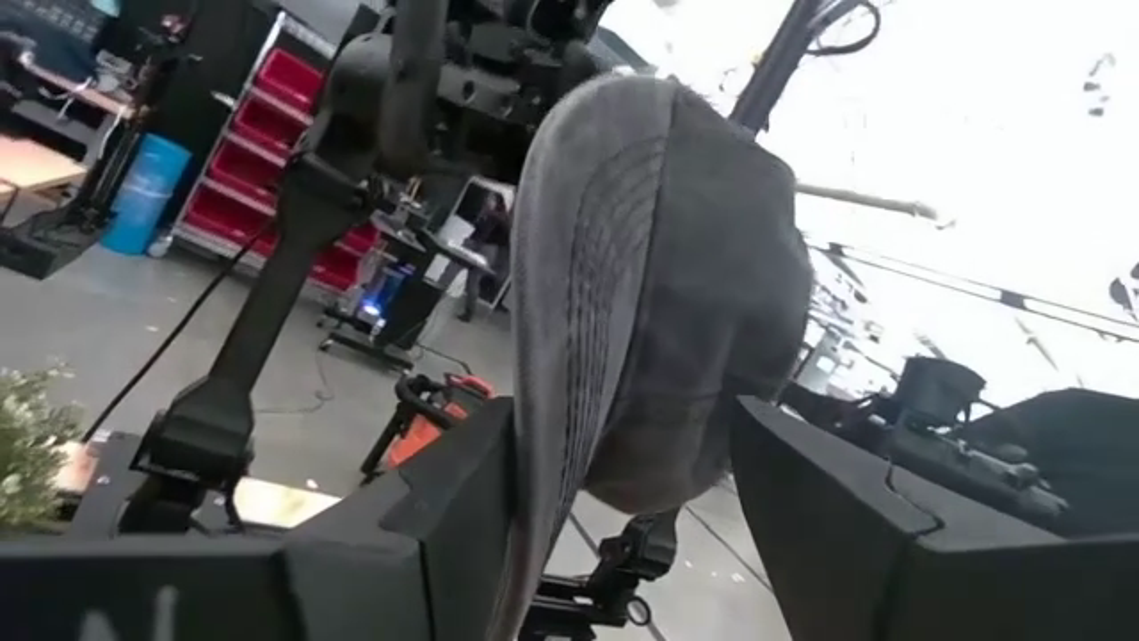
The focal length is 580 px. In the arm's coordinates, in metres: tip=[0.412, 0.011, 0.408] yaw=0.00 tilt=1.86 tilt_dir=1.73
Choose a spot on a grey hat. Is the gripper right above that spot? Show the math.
Grey hat: at (659, 305)
Going straight down, the gripper lands at: (623, 434)
Error right in the image ≈ -0.005 m, ignoring height (the point only appears right of the landing spot because of the viewpoint)
Error up in the image ≈ 0.005 m
Image right, in the arm's axes = (cos(yaw), sin(yaw)) = (cos(0.00), sin(0.00)) = (1.000, 0.000)
Image up, in the arm's axes = (-sin(yaw), cos(yaw)) = (0.000, 1.000)
Move = error right × image right + error up × image up = -0.005 × (1.000, 0.000) + 0.005 × (0.000, 1.000) = (-0.005, 0.005) m
Target = tip + move = (0.412, 0.011) + (-0.005, 0.005) = (0.407, 0.016) m
Distance to move = √((-0.005)² + 0.005²) = 0.007 m
Lined up (within 0.02 m)? 0.007 < 0.02, so yes
